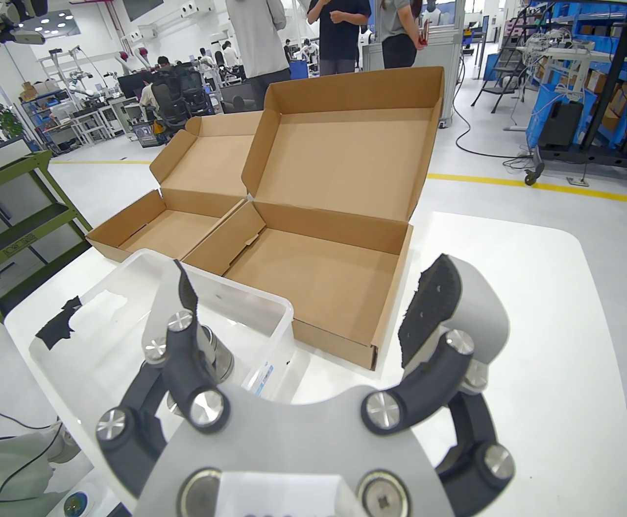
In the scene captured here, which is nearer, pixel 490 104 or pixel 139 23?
pixel 490 104

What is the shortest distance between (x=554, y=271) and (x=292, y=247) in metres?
0.431

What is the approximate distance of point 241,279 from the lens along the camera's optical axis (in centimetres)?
42.3

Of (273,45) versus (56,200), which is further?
(273,45)

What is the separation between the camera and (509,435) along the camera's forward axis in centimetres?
20.7

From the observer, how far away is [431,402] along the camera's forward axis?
0.061 m

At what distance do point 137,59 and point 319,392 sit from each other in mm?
7734

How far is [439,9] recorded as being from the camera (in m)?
2.368

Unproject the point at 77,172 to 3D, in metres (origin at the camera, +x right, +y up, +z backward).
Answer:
(-3.582, 1.217, -3.492)

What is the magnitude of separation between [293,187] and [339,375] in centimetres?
33.1

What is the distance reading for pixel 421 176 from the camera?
13.62 inches

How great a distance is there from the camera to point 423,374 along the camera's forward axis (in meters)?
0.067

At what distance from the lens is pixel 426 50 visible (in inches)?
89.63

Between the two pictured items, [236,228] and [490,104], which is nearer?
[236,228]

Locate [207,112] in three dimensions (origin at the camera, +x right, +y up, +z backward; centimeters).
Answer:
(-192.3, 269.6, -453.4)

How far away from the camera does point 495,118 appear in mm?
2642

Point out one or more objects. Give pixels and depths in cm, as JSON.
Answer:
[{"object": "bin", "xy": [147, 265], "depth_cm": 38.8}]

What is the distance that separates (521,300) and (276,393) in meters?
0.353
